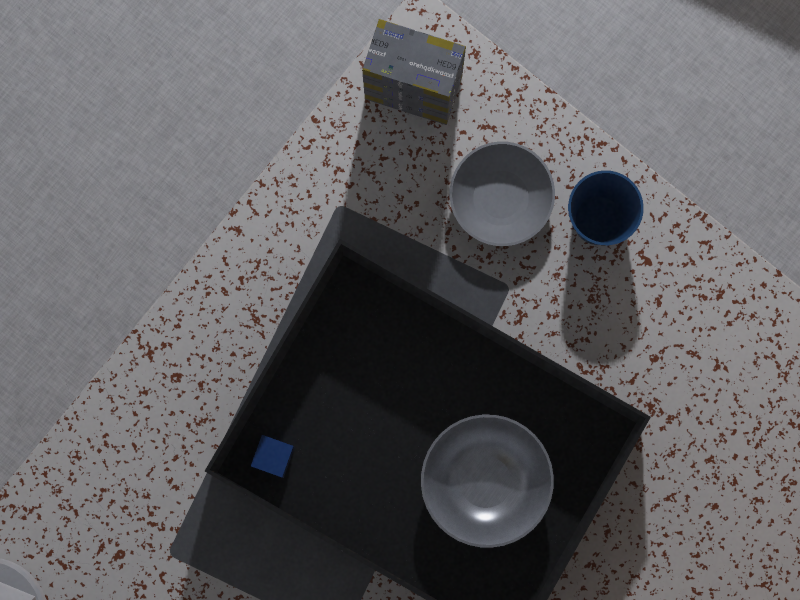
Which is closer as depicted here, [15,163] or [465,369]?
[465,369]

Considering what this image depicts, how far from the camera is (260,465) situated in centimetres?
291.7

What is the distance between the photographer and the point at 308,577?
9.665 ft

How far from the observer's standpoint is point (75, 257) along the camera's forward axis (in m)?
3.62

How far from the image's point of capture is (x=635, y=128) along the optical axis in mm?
3641

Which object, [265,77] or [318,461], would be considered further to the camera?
[265,77]

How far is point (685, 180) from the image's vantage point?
363.4cm

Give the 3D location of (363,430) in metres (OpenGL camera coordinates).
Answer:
(-0.042, -0.151, -2.958)

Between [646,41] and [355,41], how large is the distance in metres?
0.42

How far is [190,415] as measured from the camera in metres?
2.96

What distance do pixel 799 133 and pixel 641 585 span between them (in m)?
0.94

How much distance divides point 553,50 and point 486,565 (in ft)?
3.21

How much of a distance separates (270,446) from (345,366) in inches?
5.20

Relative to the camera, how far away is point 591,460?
2.96 metres

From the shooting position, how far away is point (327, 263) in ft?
9.38

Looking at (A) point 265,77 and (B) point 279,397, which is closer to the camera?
(B) point 279,397

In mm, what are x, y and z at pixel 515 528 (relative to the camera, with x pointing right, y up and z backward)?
(132, -261, -2916)
